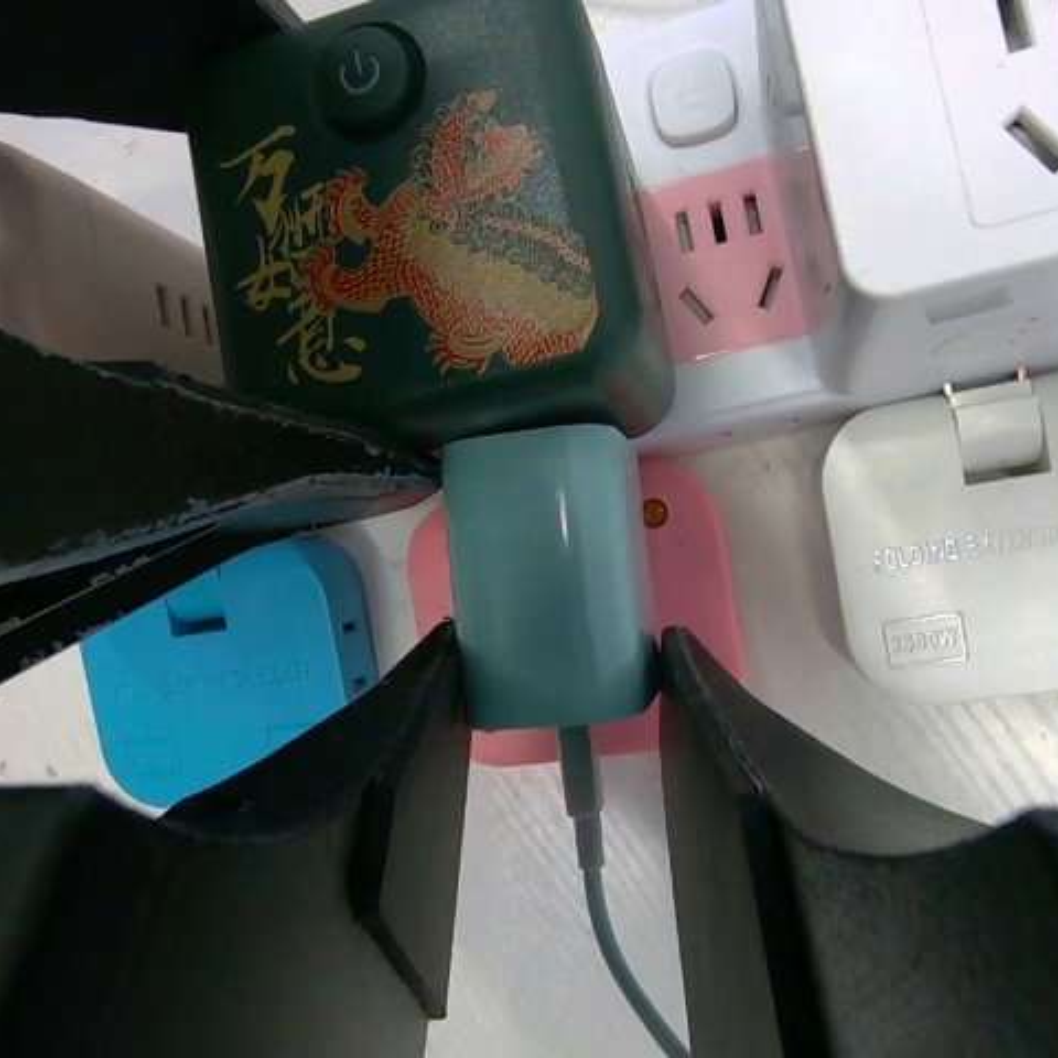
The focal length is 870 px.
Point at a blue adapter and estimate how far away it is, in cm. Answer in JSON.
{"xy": [234, 662], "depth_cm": 18.8}
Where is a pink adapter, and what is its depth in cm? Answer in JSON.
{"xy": [691, 563], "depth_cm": 17.1}
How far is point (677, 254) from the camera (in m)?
0.16
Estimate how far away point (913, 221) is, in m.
0.10
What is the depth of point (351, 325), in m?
0.11
